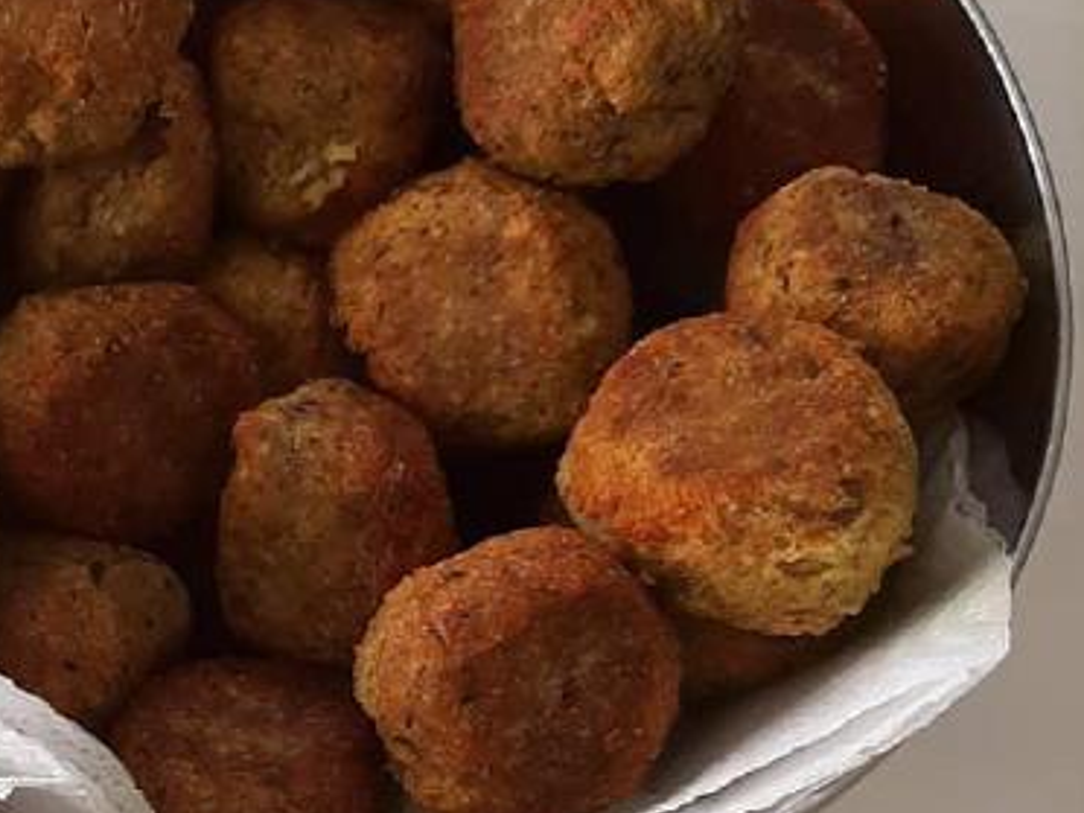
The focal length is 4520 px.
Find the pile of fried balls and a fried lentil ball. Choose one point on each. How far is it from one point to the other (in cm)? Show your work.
Pile of fried balls: pixel (330, 301), depth ≈ 59.6 cm
Fried lentil ball: pixel (747, 470), depth ≈ 55.1 cm
Difference across the image ≈ 5.3 cm
Depth difference = 59.6 - 55.1 = 4.5 cm
Straight-line distance = √(difference across the image² + depth difference²) = √(5.3² + 4.5²) = 7.0 cm
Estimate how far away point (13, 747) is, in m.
0.549
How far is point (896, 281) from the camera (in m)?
0.565
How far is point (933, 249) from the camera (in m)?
0.567
